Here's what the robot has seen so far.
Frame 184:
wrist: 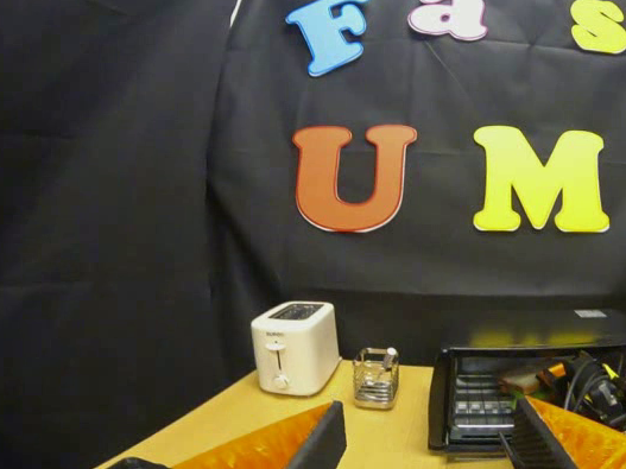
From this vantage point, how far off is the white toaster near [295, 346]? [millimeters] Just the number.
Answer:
651
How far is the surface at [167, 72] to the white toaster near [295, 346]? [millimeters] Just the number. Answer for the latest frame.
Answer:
801
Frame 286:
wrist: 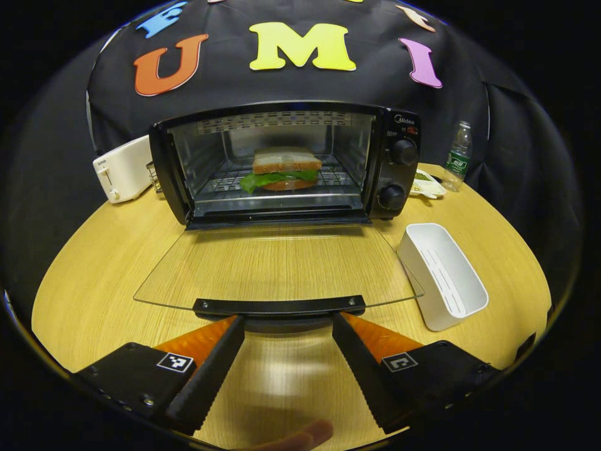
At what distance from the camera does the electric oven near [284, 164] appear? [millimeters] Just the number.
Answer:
300
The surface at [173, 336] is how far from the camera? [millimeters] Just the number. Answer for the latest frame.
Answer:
159
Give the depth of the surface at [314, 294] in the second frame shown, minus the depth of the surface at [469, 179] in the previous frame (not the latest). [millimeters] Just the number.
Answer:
-622
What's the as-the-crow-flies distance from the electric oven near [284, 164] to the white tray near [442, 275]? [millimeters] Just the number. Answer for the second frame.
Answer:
298
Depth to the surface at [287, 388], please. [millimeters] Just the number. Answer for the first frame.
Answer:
654
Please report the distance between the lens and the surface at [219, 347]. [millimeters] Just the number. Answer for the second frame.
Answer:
87
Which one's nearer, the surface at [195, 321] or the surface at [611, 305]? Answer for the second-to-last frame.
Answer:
surface at [611, 305]
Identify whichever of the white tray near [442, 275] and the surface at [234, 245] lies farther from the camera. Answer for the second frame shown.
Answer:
surface at [234, 245]
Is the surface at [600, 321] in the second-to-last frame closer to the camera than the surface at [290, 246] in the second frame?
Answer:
No.
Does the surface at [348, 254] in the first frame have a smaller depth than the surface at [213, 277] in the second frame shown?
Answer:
No.
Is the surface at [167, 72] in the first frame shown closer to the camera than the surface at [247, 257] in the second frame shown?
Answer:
No.
